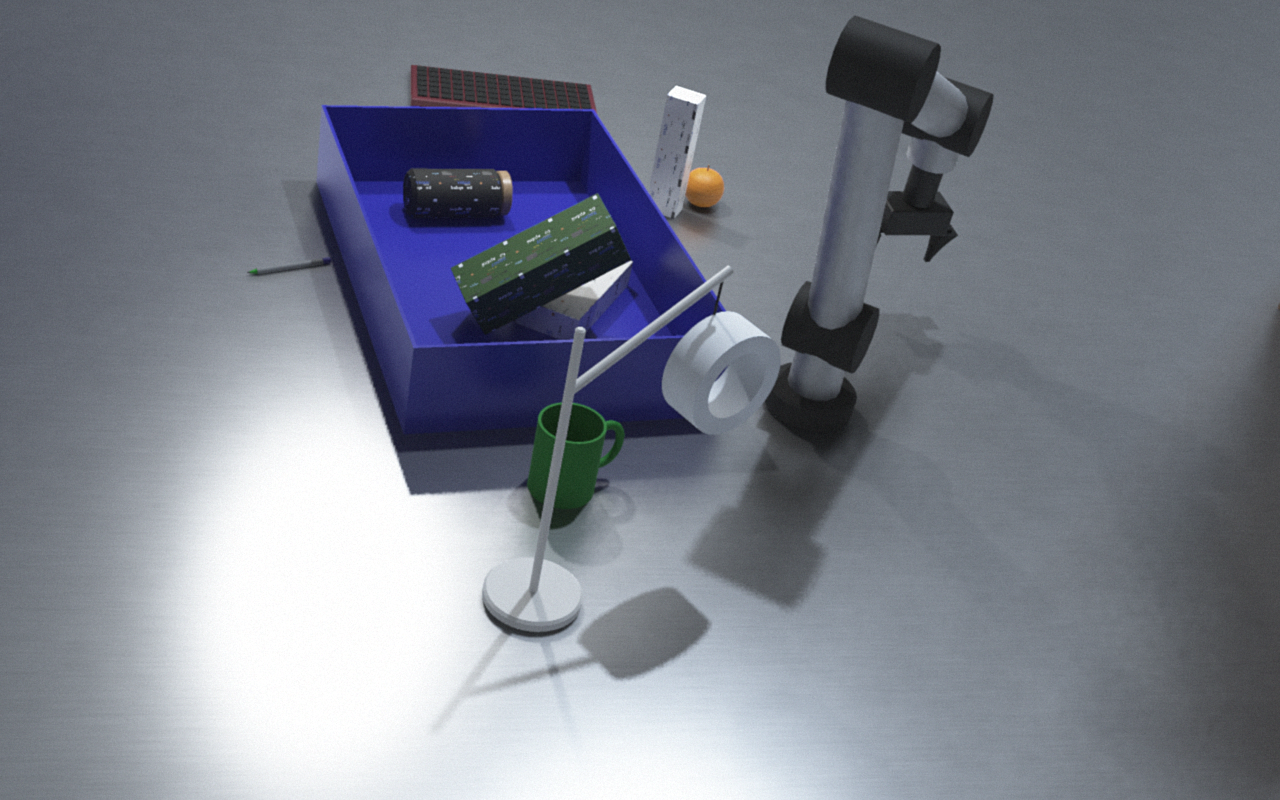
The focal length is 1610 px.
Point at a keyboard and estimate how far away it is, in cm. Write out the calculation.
Location: (494, 90)
Edge pixels: (410, 85), (592, 92)
Apparent size = √((592 - 410)² + (92 - 85)²) = 182 px
Real size ≈ 30.3 cm
Distance = focal length × real size / apparent size = 1610 × 30.3 / 182 = 268.0 cm
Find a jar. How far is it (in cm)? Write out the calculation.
Location: (457, 193)
Edge pixels: (403, 193), (512, 193)
Apparent size = 512 - 403 = 109 px
Real size ≈ 15.2 cm
Distance = focal length × real size / apparent size = 1610 × 15.2 / 109 = 224.5 cm
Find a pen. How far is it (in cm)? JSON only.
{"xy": [291, 266], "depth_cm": 209.3}
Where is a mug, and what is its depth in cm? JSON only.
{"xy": [575, 454], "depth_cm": 174.8}
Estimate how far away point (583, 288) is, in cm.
210.5
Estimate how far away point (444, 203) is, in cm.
222.9
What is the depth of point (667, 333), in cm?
212.4
